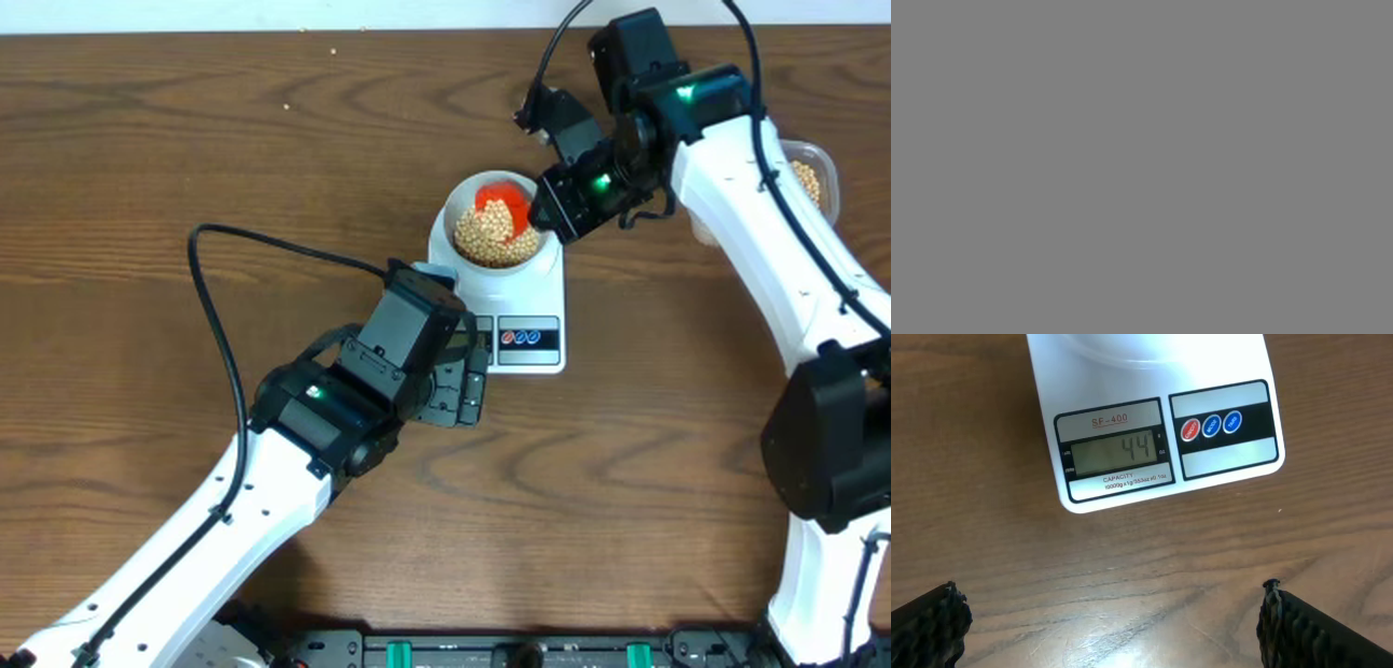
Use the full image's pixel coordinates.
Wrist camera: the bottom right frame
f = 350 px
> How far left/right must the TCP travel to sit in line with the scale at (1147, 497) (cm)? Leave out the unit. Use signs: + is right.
1.9
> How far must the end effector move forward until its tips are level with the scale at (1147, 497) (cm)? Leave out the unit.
12.4
